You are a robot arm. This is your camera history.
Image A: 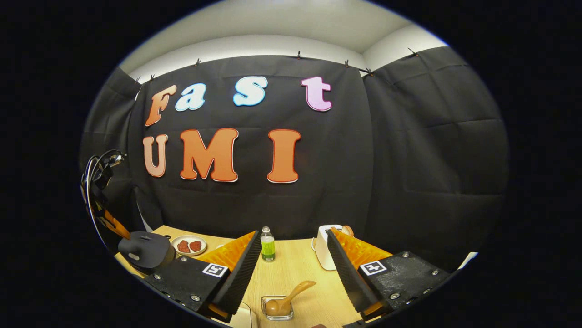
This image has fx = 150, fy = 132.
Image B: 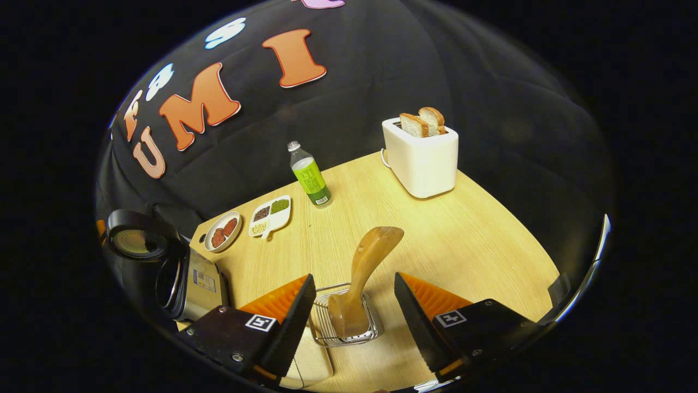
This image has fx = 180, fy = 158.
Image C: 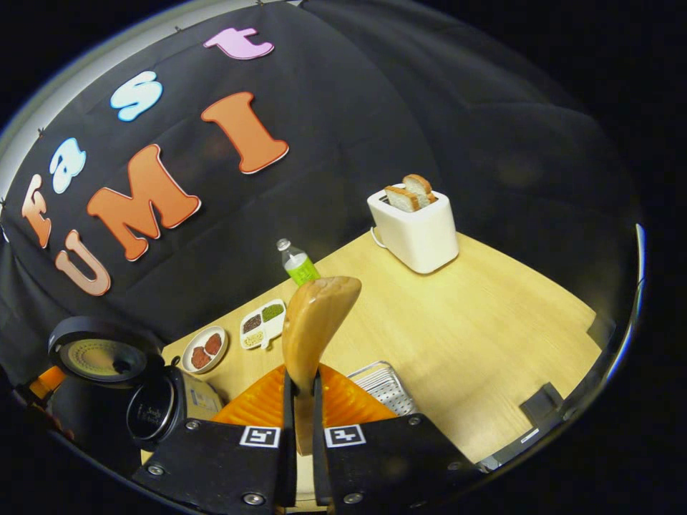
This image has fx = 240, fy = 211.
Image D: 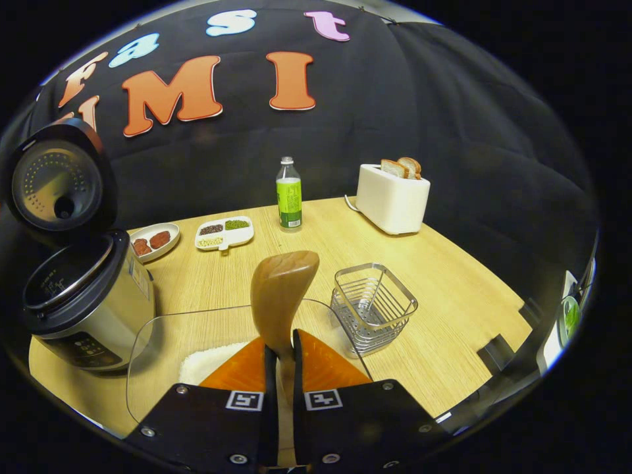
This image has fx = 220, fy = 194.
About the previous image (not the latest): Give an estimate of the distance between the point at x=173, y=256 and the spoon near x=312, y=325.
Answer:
71.8cm
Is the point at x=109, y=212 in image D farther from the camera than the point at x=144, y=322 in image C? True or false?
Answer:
False
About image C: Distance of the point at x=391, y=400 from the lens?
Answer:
27.8cm
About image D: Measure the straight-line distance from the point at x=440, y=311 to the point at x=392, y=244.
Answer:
22.7cm
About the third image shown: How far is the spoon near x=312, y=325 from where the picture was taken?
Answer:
9.9cm
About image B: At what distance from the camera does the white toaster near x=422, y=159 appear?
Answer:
31.1cm
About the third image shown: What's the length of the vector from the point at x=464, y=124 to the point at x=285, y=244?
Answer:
69.6cm
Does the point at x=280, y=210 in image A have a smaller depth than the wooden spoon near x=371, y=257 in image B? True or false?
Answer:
False
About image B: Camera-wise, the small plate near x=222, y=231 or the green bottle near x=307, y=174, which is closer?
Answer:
The green bottle
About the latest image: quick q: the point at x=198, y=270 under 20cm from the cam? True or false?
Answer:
False
